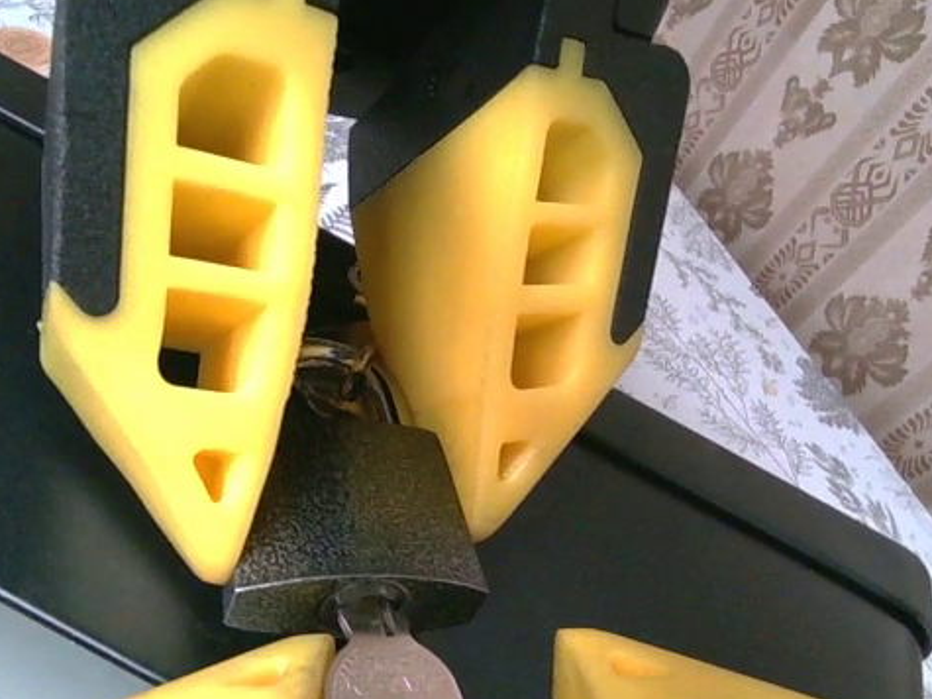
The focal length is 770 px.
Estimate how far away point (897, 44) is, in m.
0.453
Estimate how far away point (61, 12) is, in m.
0.068
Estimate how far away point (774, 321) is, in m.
0.514
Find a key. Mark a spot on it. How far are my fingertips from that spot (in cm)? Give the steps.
Where the fingertips would meet: pixel (449, 668), depth: about 9.3 cm
Key: pixel (387, 680), depth: about 8.5 cm
Ahead = object depth - fingertip depth = 8.5 - 9.3 = -0.8 cm
Right of the fingertips: about -0.7 cm
Down from the fingertips: about -0.2 cm
Straight-line distance = sqrt(ahead^2 + right^2 + down^2) = sqrt((-0.8)^2 + (-0.7)^2 + (-0.2)^2) = 1.1 cm
